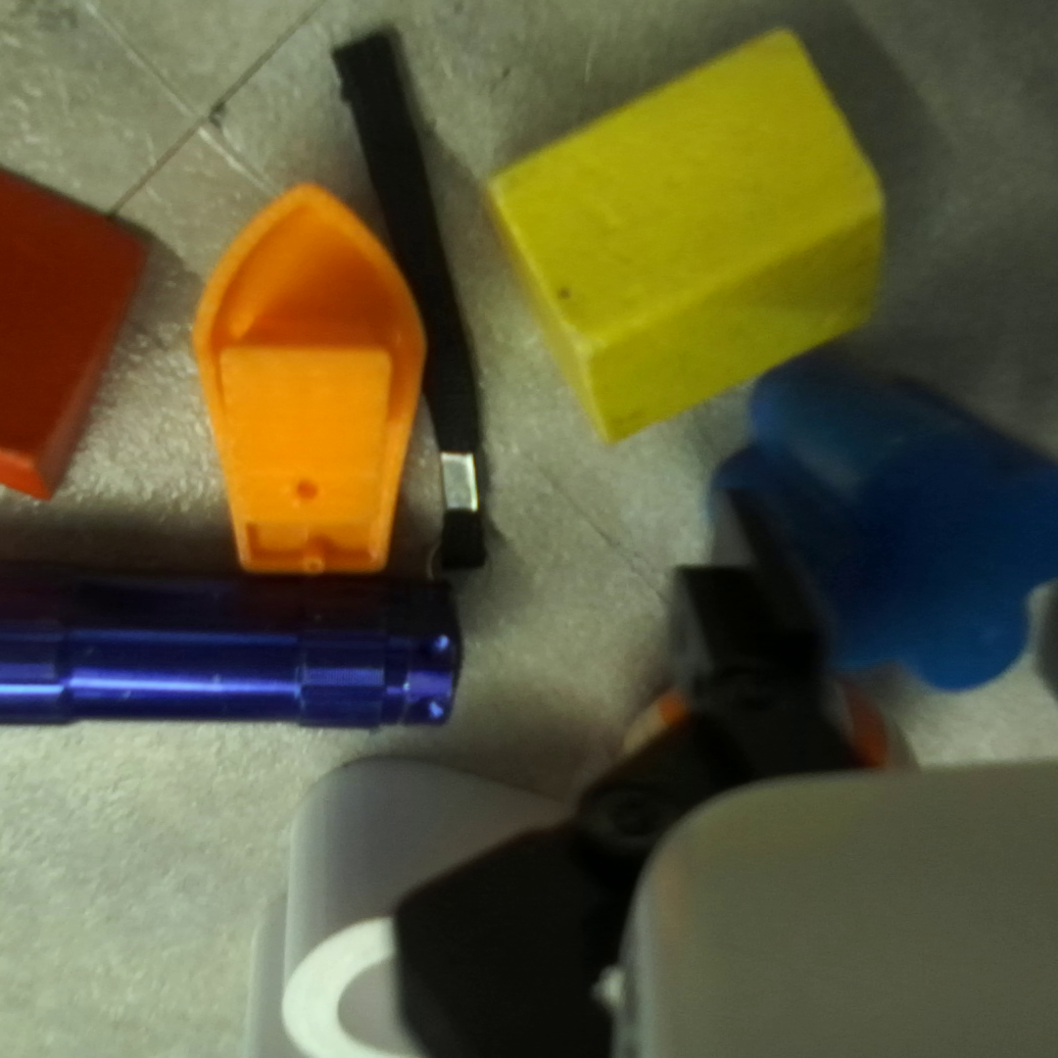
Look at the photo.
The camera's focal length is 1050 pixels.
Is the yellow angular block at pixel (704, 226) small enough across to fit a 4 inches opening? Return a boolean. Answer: True
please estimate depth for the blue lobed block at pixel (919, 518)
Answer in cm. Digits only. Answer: 13.7
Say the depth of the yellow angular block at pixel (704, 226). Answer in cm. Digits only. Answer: 12.2
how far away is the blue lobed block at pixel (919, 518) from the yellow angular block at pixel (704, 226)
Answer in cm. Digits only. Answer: 4.8
